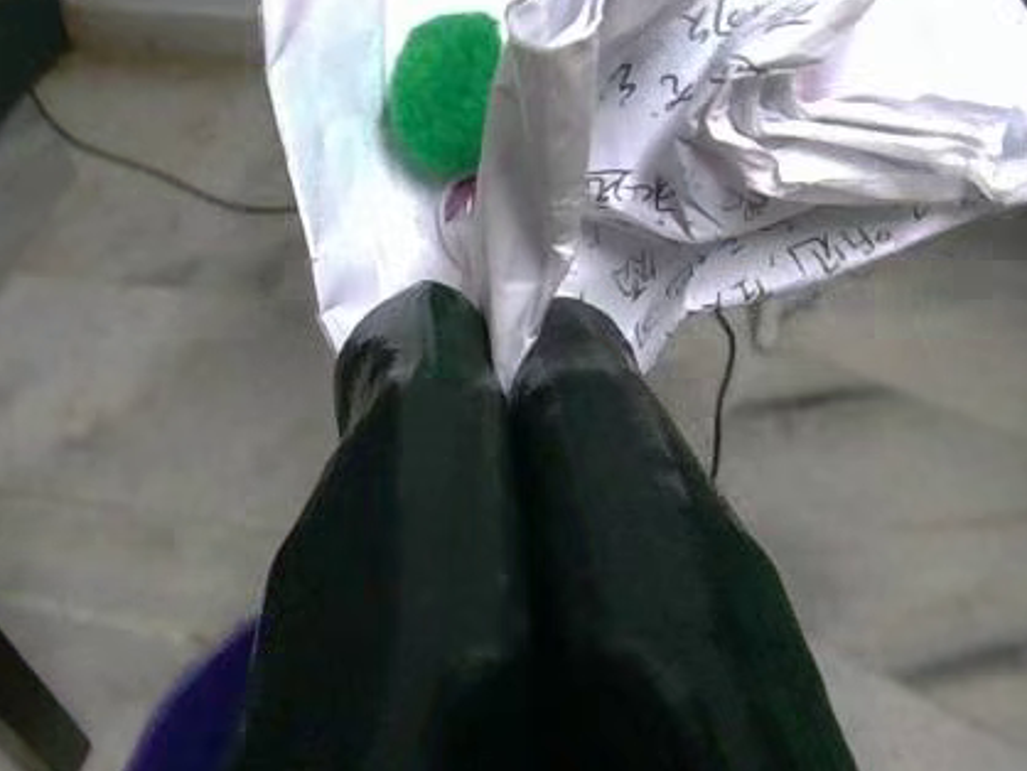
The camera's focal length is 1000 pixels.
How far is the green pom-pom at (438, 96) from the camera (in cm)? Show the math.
True span: about 2.0 cm
Endpoints: (424, 172), (454, 16)
Span in the image = sqrt((454 - 424)^2 + (172 - 16)^2) = 159 px
Depth = focal length * true span / span in the image = 1000 * 2.0 / 159 = 12.6 cm
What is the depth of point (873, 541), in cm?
87.0
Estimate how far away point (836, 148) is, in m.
0.11
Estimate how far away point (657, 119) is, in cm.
11.1
